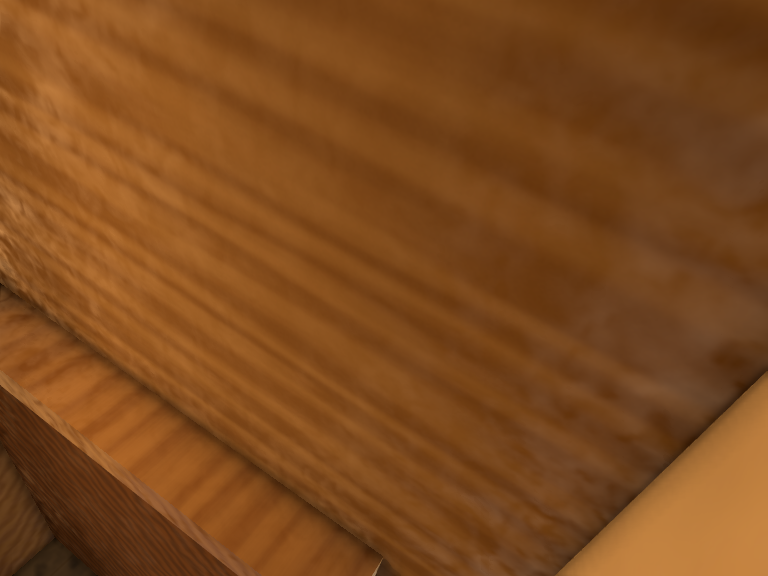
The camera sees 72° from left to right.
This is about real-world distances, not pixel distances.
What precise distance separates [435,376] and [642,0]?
0.290 m

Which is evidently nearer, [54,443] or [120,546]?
[54,443]

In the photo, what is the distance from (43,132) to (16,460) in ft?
2.622

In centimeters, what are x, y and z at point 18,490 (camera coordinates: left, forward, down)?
(78.4, 113.2, 43.4)

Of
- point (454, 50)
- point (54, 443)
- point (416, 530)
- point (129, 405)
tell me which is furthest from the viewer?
point (54, 443)

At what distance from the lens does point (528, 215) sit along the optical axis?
1.035 feet

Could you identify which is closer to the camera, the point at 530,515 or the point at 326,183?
the point at 326,183

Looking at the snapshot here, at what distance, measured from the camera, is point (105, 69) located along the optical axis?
448 millimetres

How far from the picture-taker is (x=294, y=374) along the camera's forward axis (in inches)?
21.31

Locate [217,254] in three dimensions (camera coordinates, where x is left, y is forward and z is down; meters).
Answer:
(0.158, 0.502, -0.032)

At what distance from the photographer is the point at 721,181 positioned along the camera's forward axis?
0.833 feet

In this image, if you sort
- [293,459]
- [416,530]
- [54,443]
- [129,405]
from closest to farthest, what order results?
[416,530] → [293,459] → [129,405] → [54,443]

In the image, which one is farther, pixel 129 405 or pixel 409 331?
pixel 129 405

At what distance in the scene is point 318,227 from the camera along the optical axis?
0.413 m

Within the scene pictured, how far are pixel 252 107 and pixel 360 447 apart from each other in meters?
0.346

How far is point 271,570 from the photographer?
24.27 inches

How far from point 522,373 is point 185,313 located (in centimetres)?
38.8

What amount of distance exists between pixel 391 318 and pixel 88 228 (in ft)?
1.327

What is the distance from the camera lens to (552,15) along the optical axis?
0.255m

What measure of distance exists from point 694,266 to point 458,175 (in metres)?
0.140

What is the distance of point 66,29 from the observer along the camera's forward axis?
44.8cm

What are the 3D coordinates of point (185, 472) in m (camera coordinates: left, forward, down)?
(0.257, 0.684, 0.239)

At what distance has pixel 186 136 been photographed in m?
0.438
